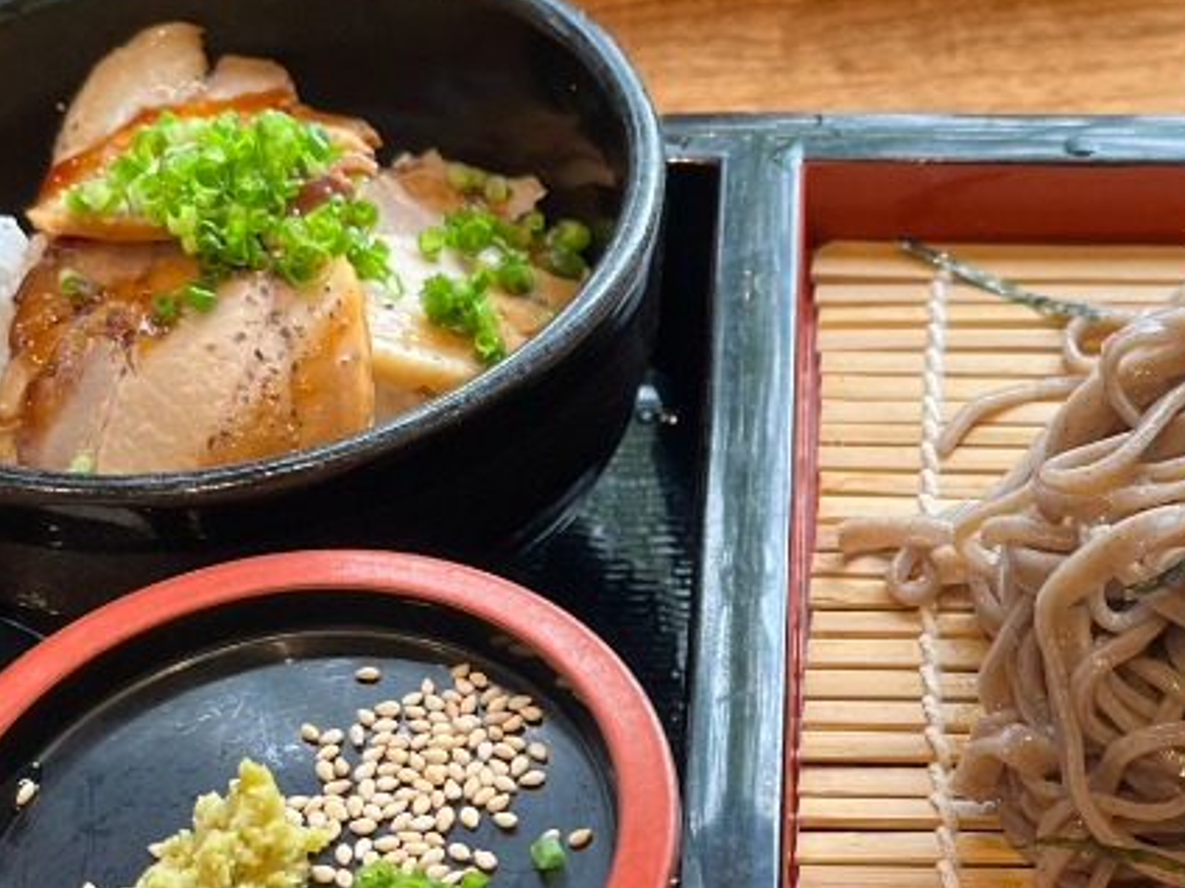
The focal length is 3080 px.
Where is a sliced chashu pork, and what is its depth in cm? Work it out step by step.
Position in the image: (177, 367)
Endpoints: (6, 370), (370, 361)
Size in pixels = sqrt((370 - 6)^2 + (370 - 361)^2) = 364 px
Physical size ≈ 5.6 cm
Depth = focal length * physical size / size in pixels = 3080 * 5.6 / 364 = 47.4 cm
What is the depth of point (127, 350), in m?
0.481
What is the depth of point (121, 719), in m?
0.436
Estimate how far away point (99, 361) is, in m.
0.482
